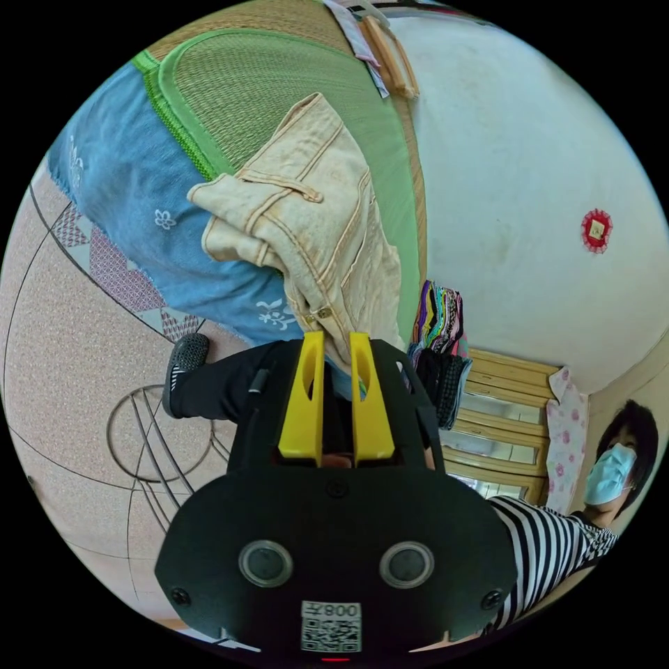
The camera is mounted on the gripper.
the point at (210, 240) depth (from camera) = 124 millimetres
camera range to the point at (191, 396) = 464 millimetres
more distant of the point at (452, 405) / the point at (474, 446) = The point at (474, 446)
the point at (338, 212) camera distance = 167 millimetres
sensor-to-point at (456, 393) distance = 1074 millimetres
